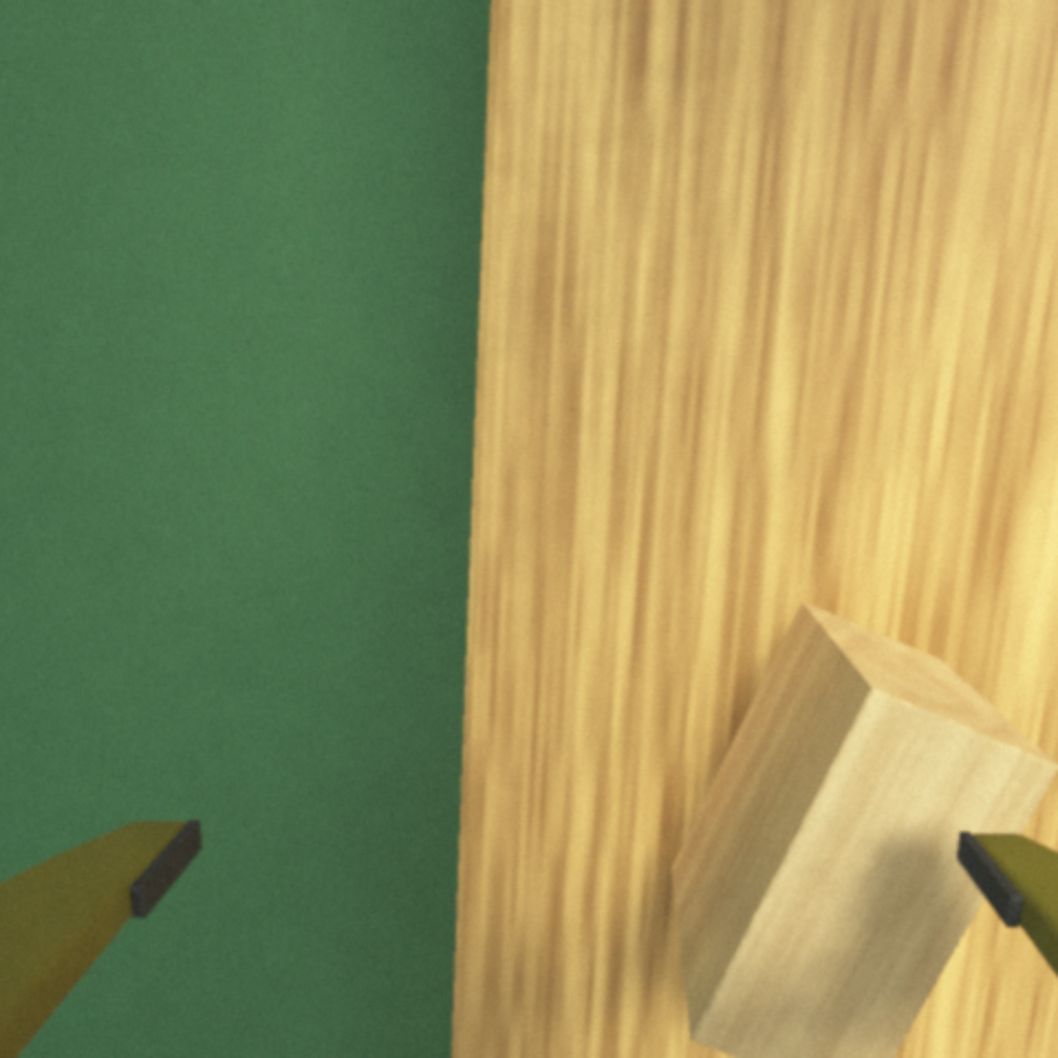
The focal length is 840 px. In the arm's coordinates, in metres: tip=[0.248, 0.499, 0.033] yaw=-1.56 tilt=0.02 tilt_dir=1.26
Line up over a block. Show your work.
Block: pixel (843, 845)
Where the gripper would land: (595, 667)
Gap right in the picture: about 0.041 m
Gap up in the picture: about -0.010 m
Picture right, in the arm's axes = (cos(yaw), sin(yaw)) = (cos(-1.56), sin(-1.56)) = (0.011, -1.000)
Picture up, in the arm's axes = (-sin(yaw), cos(yaw)) = (1.000, 0.011)
Move = gap right * picture right + gap up * picture up = 0.041 * (0.011, -1.000) + (-0.010) * (1.000, 0.011) = (-0.010, -0.041) m
Target = tip + move = (0.248, 0.499) + (-0.010, -0.041) = (0.238, 0.458) m
Length of the move = sqrt((-0.010)^2 + (-0.041)^2) = 0.042 m
Lined up already (within 0.02 m)? 0.042 >= 0.02, so no
